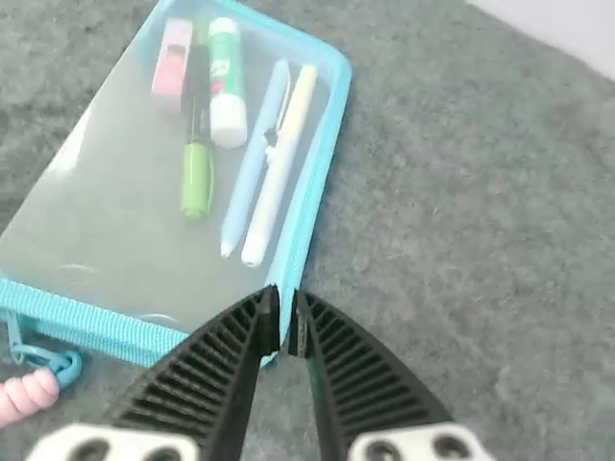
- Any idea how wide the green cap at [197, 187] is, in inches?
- That'd be about 0.6 inches.
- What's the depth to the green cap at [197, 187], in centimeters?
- Estimated at 23.4 centimeters.
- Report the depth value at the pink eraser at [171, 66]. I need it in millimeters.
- It's about 266 millimeters away.
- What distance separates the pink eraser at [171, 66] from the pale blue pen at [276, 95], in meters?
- The distance is about 0.065 meters.
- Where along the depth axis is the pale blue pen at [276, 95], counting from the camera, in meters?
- Depth: 0.276 meters.
